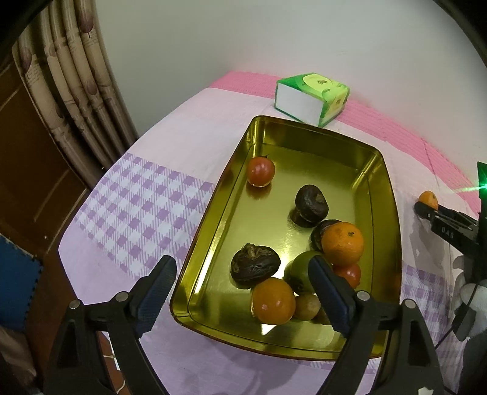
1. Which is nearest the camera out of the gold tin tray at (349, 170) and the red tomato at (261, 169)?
the red tomato
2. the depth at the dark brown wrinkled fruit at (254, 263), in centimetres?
Roughly 14 centimetres.
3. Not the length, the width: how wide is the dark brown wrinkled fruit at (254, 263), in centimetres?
4 centimetres wide.
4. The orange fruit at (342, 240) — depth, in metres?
The depth is 0.13 metres.
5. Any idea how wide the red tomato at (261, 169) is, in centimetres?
About 3 centimetres across.
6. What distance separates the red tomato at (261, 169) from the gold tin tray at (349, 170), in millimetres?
Just about 134 millimetres.
